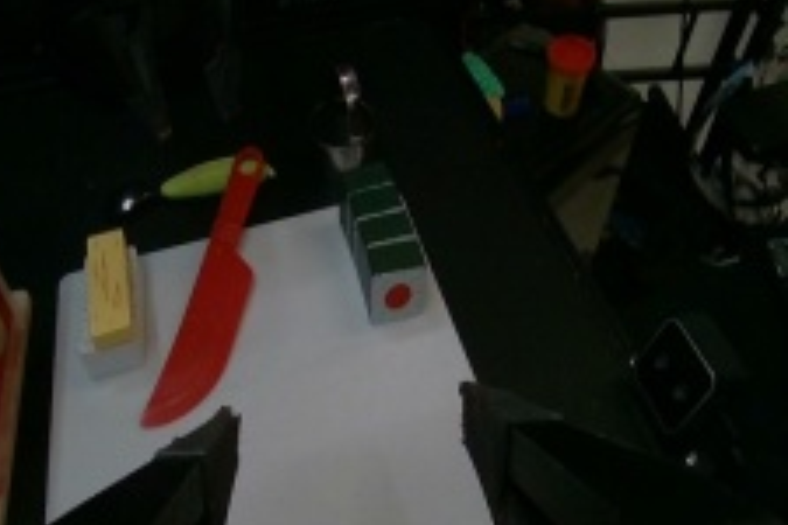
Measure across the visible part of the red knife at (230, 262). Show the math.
Actual span: about 18.1 cm
Opposite edges: (174, 417), (265, 167)
Span in pixels = sqrt((265 - 174)^2 + (417 - 167)^2) = 266 px
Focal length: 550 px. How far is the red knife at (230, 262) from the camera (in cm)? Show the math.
Depth = focal length * actual span / span in pixels = 550 * 18.1 / 266 = 37.4 cm
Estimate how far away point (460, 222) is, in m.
0.43
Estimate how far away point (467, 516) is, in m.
0.31
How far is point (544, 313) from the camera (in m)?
0.39
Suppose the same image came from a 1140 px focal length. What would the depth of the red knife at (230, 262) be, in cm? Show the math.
Depth = focal length * actual span / span in pixels = 1140 * 18.1 / 266 = 77.6 cm
